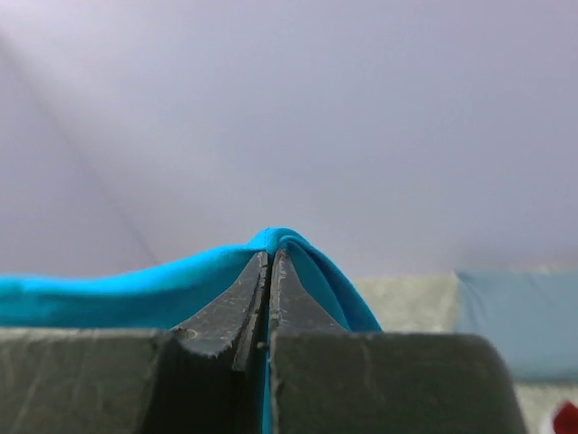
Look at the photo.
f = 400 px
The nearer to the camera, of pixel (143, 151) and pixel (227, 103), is pixel (227, 103).
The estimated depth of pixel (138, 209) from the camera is 42.1 in.
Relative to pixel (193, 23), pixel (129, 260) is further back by 16.1 in.
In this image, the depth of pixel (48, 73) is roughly 34.7 in.
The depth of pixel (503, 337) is 26.2 in.
